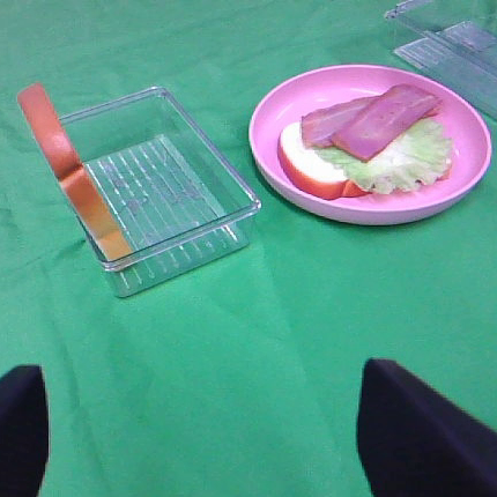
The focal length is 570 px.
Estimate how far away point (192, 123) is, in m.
0.507
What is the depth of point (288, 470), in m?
0.352
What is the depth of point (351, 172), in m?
0.488
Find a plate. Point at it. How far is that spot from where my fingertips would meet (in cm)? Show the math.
Where the fingertips would meet: pixel (199, 402), depth ~ 12.1 cm
Plate: pixel (329, 86), depth ~ 58.4 cm
Forward = object depth - fingertip depth = 58.4 - 12.1 = 46.3 cm
Right of the fingertips ~ 13.2 cm
Down from the fingertips ~ -20.1 cm
Total distance = sqrt(forward**2 + right**2 + down**2) = sqrt(46.3**2 + 13.2**2 + (-20.1)**2) = 52.2 cm
